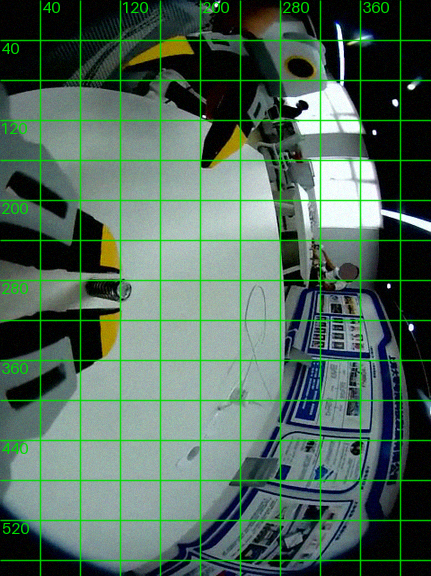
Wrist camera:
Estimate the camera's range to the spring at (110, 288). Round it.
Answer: roughly 12 cm
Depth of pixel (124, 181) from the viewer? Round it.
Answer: roughly 16 cm
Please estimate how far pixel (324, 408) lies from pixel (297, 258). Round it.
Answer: roughly 205 cm
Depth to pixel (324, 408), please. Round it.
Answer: roughly 163 cm
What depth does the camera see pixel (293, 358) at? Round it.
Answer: roughly 228 cm
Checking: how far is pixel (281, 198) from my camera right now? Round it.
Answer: roughly 236 cm
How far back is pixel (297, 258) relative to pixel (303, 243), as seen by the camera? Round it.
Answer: roughly 62 cm
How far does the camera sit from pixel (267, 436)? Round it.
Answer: roughly 158 cm
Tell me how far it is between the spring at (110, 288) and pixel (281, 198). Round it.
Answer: roughly 284 cm
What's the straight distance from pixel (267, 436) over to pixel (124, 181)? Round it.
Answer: roughly 235 cm
